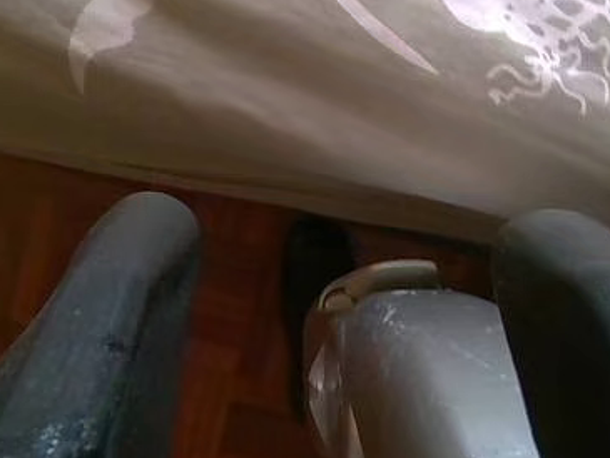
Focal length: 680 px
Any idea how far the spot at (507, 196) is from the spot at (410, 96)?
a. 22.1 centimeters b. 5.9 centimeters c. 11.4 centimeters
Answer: b. 5.9 centimeters
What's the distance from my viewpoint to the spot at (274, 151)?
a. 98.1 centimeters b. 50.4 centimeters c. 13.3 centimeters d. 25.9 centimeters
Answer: d. 25.9 centimeters
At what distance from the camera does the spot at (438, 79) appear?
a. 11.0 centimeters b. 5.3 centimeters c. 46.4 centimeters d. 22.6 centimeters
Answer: d. 22.6 centimeters
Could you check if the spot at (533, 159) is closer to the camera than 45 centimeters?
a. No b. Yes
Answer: b. Yes
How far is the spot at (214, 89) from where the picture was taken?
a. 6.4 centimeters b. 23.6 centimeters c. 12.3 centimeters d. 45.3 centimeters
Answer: b. 23.6 centimeters
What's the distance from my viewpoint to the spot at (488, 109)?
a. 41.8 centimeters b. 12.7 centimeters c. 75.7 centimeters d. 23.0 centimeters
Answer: d. 23.0 centimeters
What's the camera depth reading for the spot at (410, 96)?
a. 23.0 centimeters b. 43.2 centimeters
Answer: a. 23.0 centimeters
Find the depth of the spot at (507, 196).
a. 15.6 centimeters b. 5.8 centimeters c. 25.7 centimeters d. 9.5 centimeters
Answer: c. 25.7 centimeters
